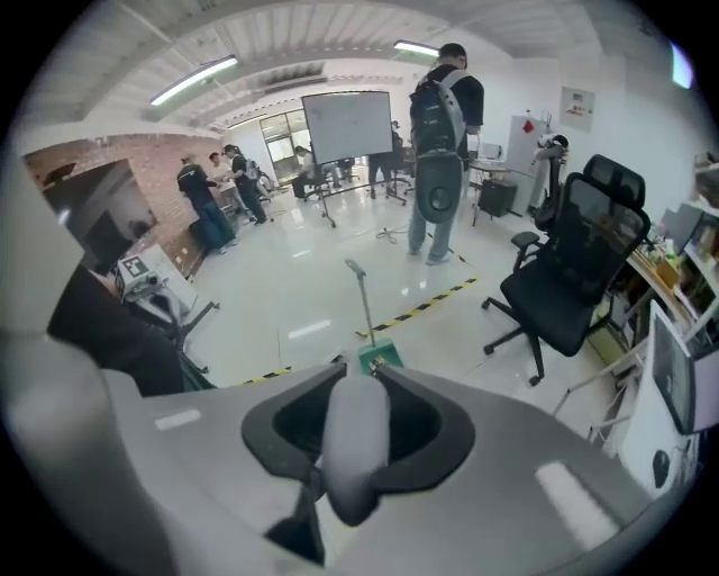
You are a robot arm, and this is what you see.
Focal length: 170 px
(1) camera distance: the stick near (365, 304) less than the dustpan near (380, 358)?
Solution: yes
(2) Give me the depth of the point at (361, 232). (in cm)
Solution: 212.3 cm
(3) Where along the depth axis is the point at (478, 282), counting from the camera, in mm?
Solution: 1298 mm
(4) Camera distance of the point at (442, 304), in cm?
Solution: 121.0 cm
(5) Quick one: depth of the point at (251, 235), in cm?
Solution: 269.7 cm
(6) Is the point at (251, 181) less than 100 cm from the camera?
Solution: no
